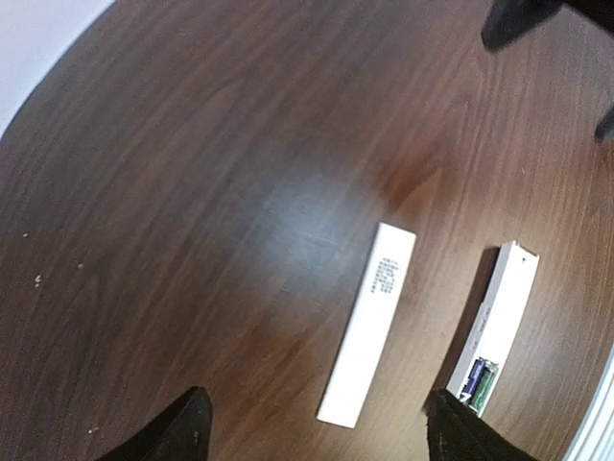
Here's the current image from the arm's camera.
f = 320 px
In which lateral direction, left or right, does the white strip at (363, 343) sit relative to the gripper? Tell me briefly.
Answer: Right for the white strip at (363, 343).
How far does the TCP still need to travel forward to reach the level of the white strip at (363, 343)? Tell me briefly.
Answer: Something like 11 centimeters.
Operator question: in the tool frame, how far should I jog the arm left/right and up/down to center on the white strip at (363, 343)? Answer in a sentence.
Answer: Shift 3 centimeters right and 7 centimeters down.
